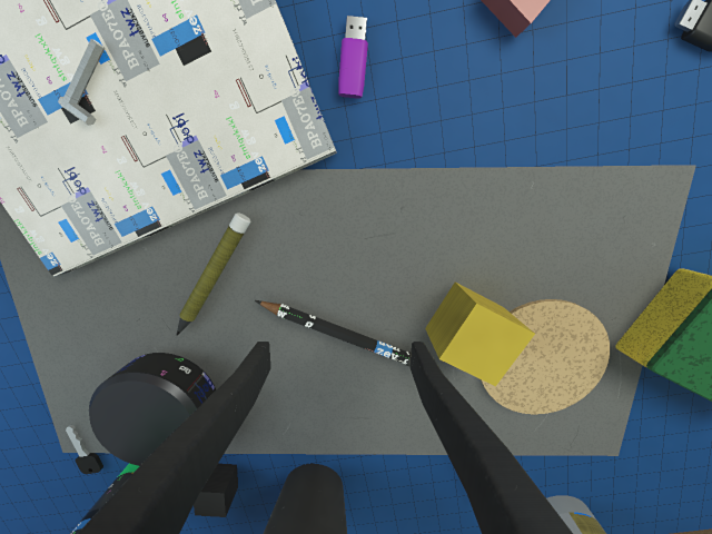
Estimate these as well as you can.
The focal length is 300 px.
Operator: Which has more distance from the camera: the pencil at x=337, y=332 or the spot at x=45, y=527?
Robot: the spot at x=45, y=527
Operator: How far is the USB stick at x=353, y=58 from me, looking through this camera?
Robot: 0.182 m
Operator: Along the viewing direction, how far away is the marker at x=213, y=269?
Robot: 0.213 m
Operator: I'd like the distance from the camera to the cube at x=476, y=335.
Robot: 0.187 m
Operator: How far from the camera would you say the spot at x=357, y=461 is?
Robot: 0.270 m
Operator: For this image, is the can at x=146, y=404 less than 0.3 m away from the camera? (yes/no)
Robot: yes
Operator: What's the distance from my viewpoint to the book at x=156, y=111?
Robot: 0.184 m
